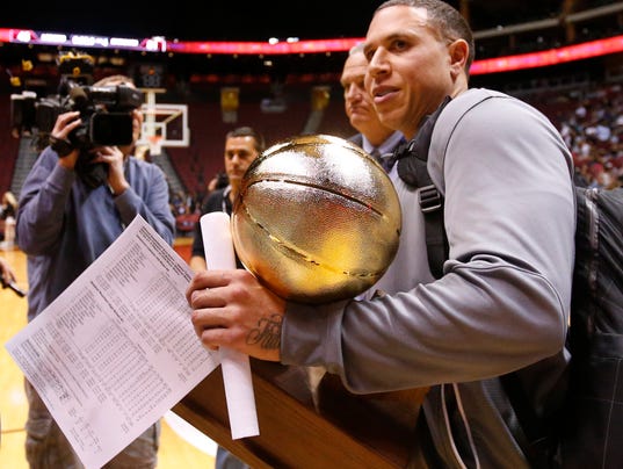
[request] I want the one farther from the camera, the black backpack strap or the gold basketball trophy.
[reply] black backpack strap
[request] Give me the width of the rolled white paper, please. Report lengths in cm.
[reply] 3.5
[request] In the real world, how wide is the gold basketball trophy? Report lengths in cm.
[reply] 22.1
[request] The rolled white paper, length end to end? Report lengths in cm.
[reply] 29.9
